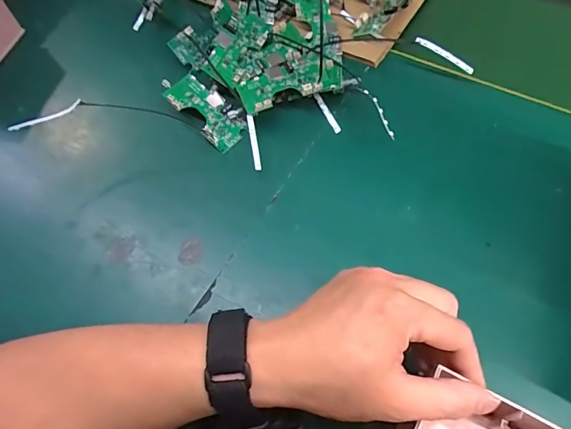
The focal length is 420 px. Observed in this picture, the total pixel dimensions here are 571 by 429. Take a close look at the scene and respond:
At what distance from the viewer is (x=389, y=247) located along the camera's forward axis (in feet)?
1.105

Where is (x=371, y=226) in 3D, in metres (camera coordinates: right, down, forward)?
(0.071, 0.010, 0.345)

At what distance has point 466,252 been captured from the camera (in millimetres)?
333

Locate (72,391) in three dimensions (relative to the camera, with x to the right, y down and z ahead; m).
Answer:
(-0.123, 0.102, 0.238)

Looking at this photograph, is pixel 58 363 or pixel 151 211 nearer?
pixel 58 363

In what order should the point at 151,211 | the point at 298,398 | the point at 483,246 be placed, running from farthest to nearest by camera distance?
the point at 151,211
the point at 483,246
the point at 298,398

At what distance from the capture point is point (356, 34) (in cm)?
45.0

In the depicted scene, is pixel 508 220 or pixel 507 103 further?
pixel 507 103

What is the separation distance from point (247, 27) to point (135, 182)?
0.192 meters

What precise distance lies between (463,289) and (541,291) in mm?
56

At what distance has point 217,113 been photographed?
0.400m

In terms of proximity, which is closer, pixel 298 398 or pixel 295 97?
pixel 298 398

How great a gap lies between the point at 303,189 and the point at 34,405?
0.806ft

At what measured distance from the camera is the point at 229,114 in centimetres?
39.7

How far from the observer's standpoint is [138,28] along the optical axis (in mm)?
477

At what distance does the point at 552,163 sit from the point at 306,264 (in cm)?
22.8

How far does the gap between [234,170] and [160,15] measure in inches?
9.07

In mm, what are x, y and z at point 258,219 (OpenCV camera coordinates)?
(-23, 4, 358)

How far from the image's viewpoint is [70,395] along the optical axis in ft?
0.776

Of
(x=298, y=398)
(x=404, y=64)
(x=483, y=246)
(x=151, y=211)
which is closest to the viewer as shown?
(x=298, y=398)

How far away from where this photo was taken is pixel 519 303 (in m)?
0.314

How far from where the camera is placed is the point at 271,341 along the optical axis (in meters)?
0.245

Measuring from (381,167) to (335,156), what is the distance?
0.043 m
